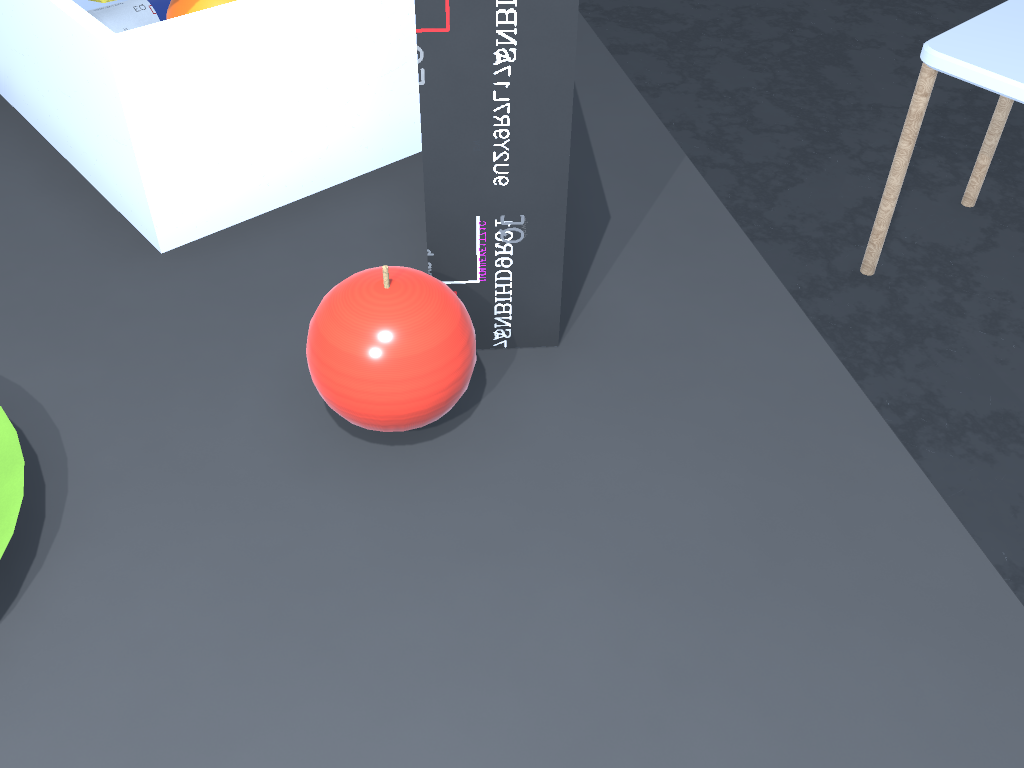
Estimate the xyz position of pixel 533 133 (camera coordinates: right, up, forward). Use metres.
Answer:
(0.009, 0.105, 0.425)

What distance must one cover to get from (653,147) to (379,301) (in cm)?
30.1

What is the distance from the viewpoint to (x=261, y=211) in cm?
59.0

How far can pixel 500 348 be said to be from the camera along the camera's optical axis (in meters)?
0.504

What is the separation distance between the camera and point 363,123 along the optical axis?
60.4 centimetres

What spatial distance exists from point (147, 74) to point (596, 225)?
253 millimetres

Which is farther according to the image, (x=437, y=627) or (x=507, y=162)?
(x=507, y=162)

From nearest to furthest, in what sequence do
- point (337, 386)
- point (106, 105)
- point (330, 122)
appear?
point (337, 386) < point (106, 105) < point (330, 122)

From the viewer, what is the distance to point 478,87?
16.10 inches

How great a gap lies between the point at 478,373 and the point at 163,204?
0.202 metres

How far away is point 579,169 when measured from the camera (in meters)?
0.633

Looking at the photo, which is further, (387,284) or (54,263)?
(54,263)

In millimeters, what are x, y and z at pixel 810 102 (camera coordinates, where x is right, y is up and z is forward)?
(745, 703, 2524)

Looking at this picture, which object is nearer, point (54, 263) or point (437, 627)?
point (437, 627)

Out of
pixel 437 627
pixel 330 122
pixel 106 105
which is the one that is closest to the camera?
pixel 437 627

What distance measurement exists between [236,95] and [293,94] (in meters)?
0.035

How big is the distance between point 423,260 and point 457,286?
0.089 m

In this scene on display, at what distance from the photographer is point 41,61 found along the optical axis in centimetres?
57.9

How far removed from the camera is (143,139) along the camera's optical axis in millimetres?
517

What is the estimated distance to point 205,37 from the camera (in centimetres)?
51.0

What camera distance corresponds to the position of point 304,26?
544 mm

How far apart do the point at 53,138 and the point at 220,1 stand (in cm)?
13.6

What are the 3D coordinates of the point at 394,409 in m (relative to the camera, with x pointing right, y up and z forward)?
(-0.049, -0.011, 0.424)
